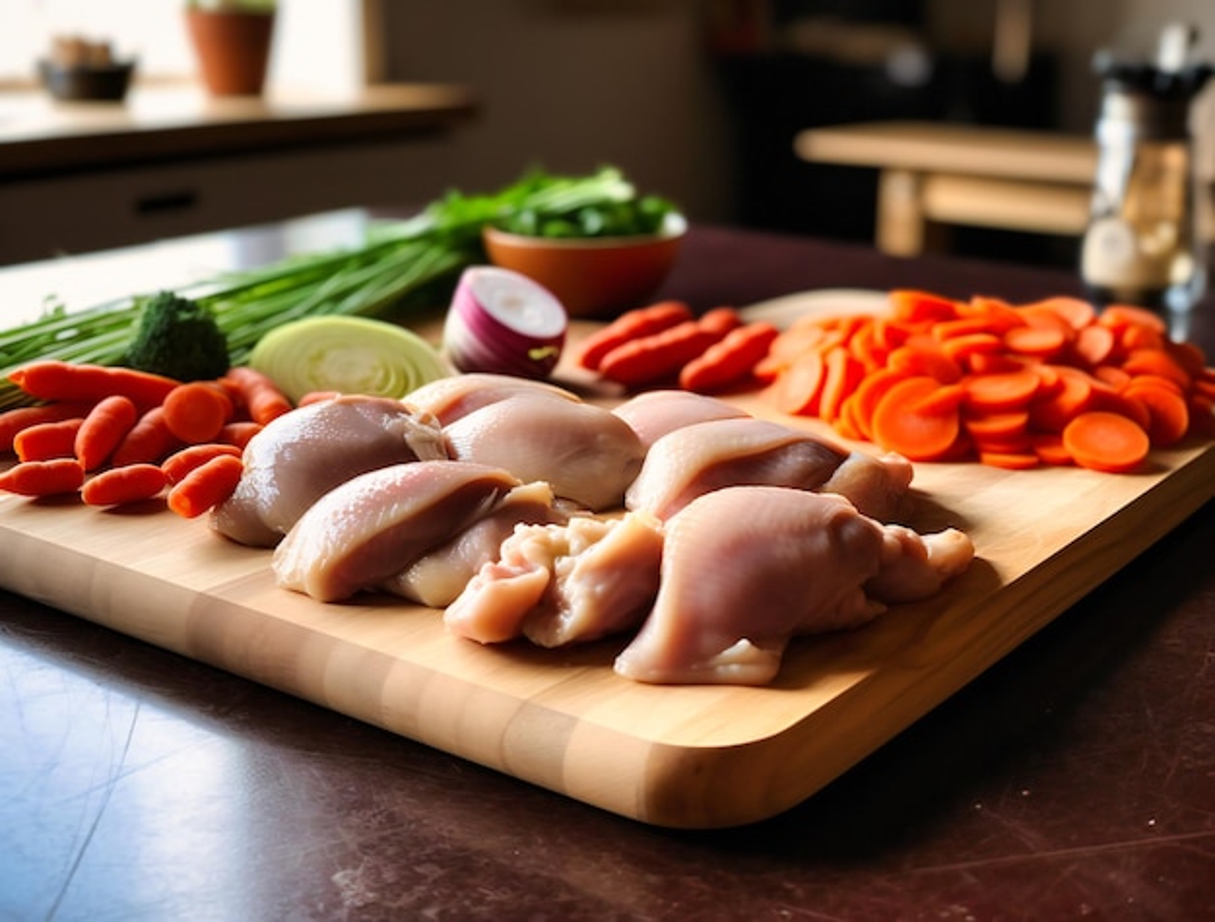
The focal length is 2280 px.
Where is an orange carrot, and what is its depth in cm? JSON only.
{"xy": [90, 383], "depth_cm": 109.6}
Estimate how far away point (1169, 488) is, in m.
1.065
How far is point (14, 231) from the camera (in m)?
1.907
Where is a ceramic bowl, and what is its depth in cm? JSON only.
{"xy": [592, 266], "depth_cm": 136.1}
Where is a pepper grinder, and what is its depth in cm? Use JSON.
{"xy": [1148, 181], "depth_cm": 143.2}
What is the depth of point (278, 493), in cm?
97.5
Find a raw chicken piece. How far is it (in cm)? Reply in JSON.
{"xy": [775, 581], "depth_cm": 88.5}
